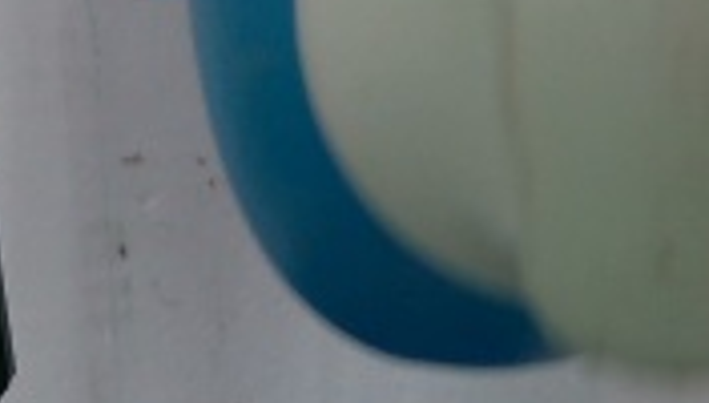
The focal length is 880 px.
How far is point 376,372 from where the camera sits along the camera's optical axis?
0.311 meters

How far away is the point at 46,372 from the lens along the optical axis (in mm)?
307

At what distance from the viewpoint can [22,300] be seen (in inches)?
11.96

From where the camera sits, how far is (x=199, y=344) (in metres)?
0.308

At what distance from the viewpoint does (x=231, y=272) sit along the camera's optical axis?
30.5 centimetres

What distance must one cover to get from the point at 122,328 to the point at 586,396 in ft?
0.544

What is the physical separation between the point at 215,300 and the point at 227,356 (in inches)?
0.81

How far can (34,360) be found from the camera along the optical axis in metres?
0.306

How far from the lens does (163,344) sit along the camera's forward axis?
307 millimetres

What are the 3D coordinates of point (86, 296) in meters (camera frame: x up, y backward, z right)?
(-0.033, -0.304, -0.094)

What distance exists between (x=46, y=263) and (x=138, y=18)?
9.1cm

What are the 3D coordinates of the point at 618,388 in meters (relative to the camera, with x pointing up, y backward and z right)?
(-0.067, -0.314, 0.094)

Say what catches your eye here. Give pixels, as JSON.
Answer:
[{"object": "white cap", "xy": [598, 26]}]

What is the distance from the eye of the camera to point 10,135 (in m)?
0.298
